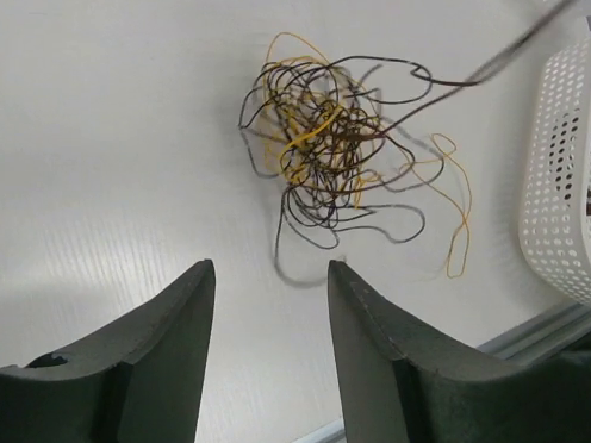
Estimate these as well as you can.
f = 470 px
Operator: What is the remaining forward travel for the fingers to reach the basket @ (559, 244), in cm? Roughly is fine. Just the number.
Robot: 20
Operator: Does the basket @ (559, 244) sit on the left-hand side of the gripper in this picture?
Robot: no
